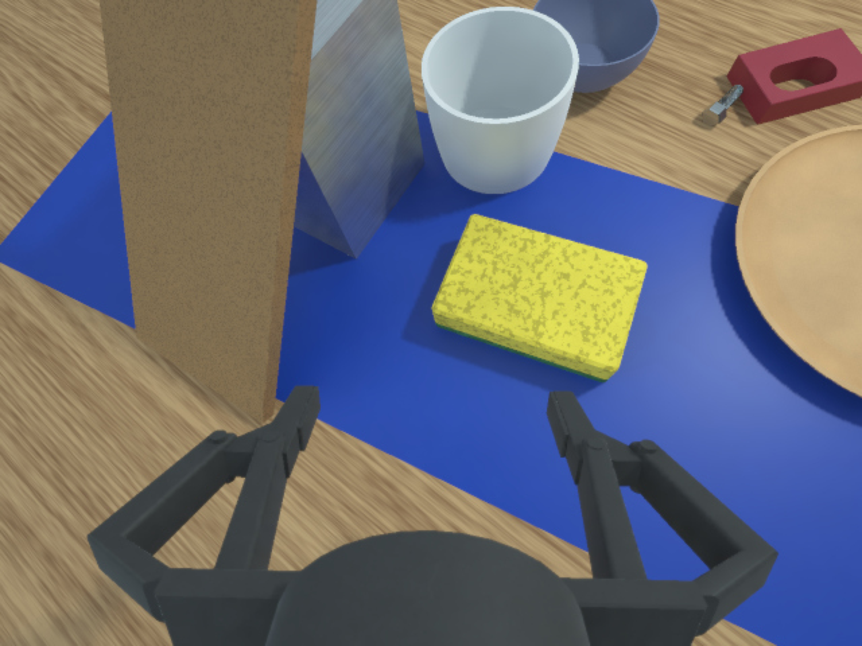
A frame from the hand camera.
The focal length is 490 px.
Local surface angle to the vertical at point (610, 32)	39 degrees
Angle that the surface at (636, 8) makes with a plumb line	9 degrees
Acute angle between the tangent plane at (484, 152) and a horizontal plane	87 degrees
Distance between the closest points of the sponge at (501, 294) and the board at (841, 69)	5.9 inches
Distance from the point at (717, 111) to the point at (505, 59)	5.7 inches
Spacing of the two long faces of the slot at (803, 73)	0.9 inches
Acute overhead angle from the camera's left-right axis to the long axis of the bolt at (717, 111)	45 degrees
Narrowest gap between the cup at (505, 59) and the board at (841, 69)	5.2 inches
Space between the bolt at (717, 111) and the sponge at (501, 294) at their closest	5.2 inches
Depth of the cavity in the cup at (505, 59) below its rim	2.7 inches
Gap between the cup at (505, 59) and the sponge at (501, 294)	1.1 inches
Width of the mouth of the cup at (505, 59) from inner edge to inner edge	3.3 inches
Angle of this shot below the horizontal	68 degrees
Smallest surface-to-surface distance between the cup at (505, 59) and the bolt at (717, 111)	3.9 inches
